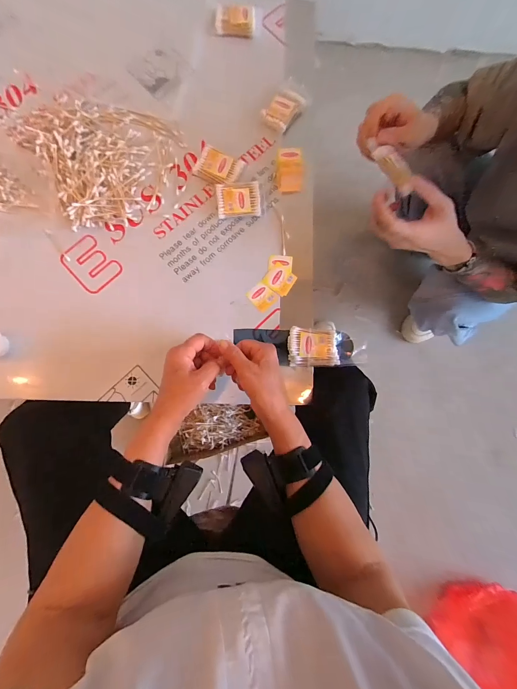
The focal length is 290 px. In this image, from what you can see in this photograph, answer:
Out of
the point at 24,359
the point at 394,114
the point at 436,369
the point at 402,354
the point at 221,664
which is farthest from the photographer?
the point at 402,354

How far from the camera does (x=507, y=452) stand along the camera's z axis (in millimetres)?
860

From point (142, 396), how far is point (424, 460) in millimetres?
1048

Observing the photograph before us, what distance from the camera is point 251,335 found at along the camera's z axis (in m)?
0.485

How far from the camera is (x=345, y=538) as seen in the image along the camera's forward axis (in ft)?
1.089

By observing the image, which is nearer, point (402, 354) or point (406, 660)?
point (406, 660)

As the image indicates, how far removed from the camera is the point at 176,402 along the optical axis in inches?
13.49

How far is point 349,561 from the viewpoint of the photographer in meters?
0.322

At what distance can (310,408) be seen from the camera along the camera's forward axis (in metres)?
0.517

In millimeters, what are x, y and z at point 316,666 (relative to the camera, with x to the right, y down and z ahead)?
(41, 227, 205)

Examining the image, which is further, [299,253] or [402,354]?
[402,354]

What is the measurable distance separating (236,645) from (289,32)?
903mm

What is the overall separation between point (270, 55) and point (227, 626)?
2.706 feet

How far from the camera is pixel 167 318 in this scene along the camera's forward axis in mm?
495

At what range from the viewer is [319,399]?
508mm

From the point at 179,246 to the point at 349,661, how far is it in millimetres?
530

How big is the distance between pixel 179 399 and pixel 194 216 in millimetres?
332

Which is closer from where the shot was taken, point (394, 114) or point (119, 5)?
point (394, 114)

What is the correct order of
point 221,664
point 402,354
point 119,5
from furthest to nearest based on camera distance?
point 402,354 > point 119,5 > point 221,664

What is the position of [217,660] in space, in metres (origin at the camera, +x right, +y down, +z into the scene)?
(-0.027, 0.209, 0.192)

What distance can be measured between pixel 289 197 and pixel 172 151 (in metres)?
0.223

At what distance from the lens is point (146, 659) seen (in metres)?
0.196

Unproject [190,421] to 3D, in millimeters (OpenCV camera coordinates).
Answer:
(-205, 230, 871)
